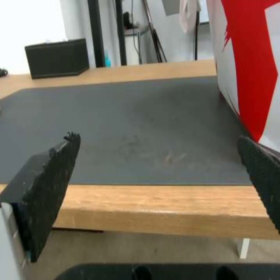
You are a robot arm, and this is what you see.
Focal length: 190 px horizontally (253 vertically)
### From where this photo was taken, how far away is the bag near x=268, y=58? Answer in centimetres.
Depth: 18.8 cm.

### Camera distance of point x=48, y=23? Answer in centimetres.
Approximately 82.2 cm.

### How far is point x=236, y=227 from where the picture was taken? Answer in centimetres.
The depth is 19.4 cm.

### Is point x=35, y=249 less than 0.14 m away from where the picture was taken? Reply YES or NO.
YES.

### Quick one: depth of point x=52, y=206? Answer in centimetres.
The depth is 9.2 cm.

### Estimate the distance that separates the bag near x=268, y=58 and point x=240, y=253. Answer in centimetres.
It comes to 101.8 cm.

